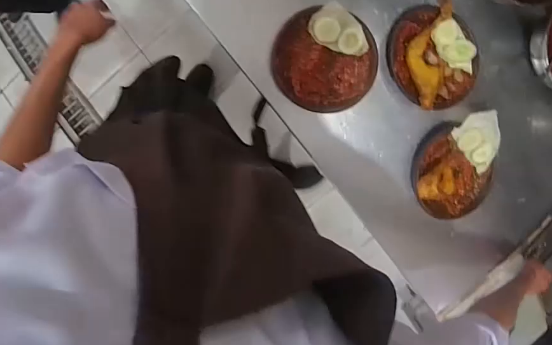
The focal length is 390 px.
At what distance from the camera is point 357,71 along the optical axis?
630 mm

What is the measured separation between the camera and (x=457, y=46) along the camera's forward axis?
0.623 metres

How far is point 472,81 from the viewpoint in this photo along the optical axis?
2.134 ft

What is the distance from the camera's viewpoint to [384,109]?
0.674m

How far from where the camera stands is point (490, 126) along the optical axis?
0.651 m

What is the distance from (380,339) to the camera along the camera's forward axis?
24.1cm

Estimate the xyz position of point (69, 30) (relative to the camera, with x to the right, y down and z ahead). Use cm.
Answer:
(-27.6, -18.1, 44.3)

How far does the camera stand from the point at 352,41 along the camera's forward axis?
0.604 metres

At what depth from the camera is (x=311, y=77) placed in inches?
25.13

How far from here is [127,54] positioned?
4.697ft
